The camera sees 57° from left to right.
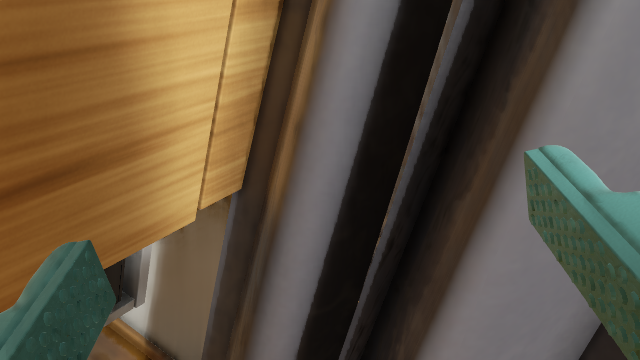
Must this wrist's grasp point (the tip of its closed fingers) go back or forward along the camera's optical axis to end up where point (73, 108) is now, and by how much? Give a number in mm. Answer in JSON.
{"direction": "forward", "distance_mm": 145}

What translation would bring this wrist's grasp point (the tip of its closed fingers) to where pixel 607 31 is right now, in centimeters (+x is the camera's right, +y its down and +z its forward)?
(11.1, -6.9, 7.0)

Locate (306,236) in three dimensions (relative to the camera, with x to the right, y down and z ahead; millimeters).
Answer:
(-9, 37, 383)

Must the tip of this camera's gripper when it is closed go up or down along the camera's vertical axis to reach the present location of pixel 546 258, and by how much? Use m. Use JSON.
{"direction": "down", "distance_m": 0.025}

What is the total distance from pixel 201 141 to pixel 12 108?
0.151 m

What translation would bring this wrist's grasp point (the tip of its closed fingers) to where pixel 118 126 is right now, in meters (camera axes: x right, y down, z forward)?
(-0.110, -0.043, 0.178)

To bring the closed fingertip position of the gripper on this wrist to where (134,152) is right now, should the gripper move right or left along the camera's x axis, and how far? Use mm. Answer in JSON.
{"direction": "left", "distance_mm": 108}

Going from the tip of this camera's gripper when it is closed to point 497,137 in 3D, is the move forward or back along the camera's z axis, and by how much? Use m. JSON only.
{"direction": "forward", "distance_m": 0.118}

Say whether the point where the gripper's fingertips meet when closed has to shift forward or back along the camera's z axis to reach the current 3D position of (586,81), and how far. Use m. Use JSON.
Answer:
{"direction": "forward", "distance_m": 0.079}

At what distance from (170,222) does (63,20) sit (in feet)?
0.601

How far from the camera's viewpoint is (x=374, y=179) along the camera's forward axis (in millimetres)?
384

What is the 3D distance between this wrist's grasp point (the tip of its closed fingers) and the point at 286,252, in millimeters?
243

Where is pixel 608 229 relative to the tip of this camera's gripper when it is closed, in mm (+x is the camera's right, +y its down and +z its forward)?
(55, -4, -45)

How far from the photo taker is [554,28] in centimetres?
23.8

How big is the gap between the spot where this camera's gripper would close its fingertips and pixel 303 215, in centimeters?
22.5

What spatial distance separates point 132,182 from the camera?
363 mm

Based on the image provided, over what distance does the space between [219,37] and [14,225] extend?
162 mm

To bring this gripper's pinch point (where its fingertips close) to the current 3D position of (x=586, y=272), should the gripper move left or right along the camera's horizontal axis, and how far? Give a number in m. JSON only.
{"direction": "right", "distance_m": 0.055}

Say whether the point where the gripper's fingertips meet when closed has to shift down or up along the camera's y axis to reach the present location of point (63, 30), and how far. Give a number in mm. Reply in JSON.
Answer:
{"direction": "up", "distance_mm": 81}

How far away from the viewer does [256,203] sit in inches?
19.04
